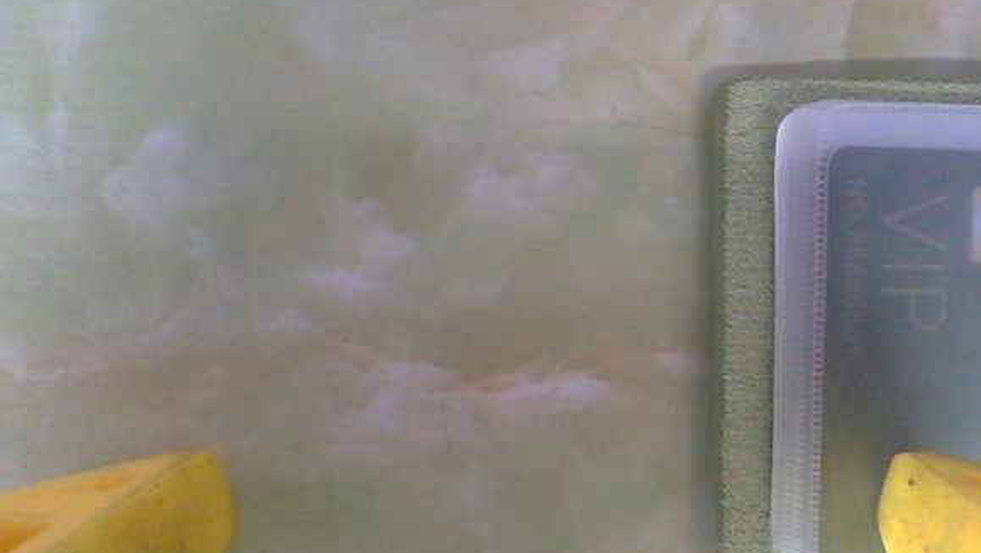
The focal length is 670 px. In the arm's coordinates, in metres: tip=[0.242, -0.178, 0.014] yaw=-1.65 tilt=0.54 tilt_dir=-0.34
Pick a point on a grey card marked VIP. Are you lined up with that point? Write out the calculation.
Grey card marked VIP: pixel (949, 289)
Going straight down, the gripper lands at: (545, 436)
Offset right in the image: about 0.058 m
Offset up in the image: about 0.024 m
Image right, in the arm's axes = (cos(yaw), sin(yaw)) = (cos(-1.65), sin(-1.65)) = (-0.079, -0.997)
Image up, in the arm's axes = (-sin(yaw), cos(yaw)) = (0.997, -0.079)
Move = offset right * image right + offset up * image up = 0.058 * (-0.079, -0.997) + 0.024 * (0.997, -0.079) = (0.019, -0.060) m
New position = tip + move = (0.242, -0.178) + (0.019, -0.060) = (0.261, -0.238) m
Length of the move = sqrt(0.019^2 + (-0.060)^2) = 0.063 m
Lined up (within 0.02 m)? 0.063 >= 0.02, so no
